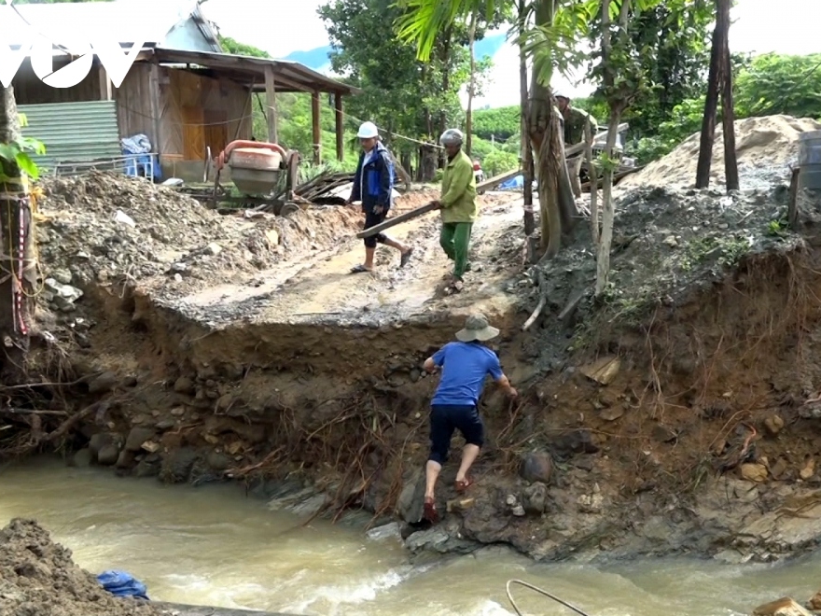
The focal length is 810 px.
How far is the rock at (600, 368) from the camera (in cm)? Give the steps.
Endpoints: (583, 375), (620, 358)
True size ~ 30.8 cm
Size in the image = sqrt((620 - 583)**2 + (375 - 358)**2) = 41 px
Distance = focal length * true size / size in the image = 810 * 30.8 / 41 = 608.5 cm
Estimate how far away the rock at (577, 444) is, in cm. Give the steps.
Endpoints: (552, 445), (595, 441)
True size ~ 32.8 cm
Size in the image = sqrt((595 - 552)**2 + (445 - 441)**2) = 43 px
Distance = focal length * true size / size in the image = 810 * 32.8 / 43 = 617.9 cm
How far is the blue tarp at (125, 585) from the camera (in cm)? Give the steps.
Endpoints: (96, 580), (147, 587)
True size ~ 26.5 cm
Size in the image = sqrt((147 - 96)**2 + (587 - 580)**2) = 51 px
Distance = focal length * true size / size in the image = 810 * 26.5 / 51 = 420.9 cm
